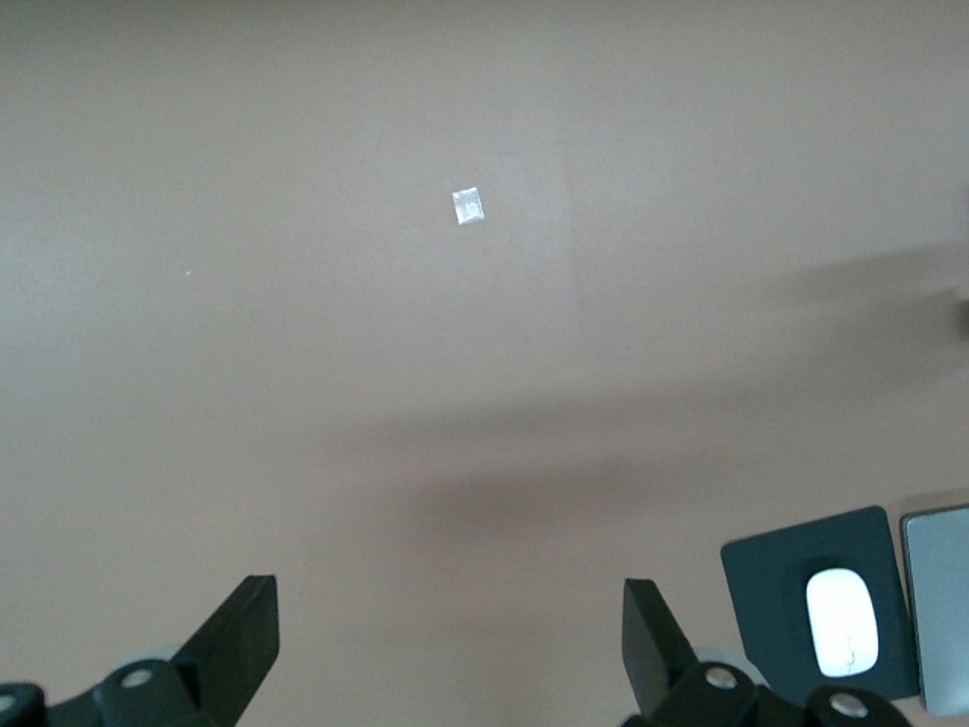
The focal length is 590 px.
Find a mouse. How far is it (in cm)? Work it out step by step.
Location: (839, 599)
Endpoints: (833, 568), (852, 674)
Apparent size = √((852 − 833)² + (674 − 568)²) = 108 px
Real size ≈ 10.9 cm
Distance = focal length × real size / apparent size = 590 × 10.9 / 108 = 59.5 cm
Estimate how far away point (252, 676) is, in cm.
13.6
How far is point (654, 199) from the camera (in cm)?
53.4
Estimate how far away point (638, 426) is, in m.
0.565
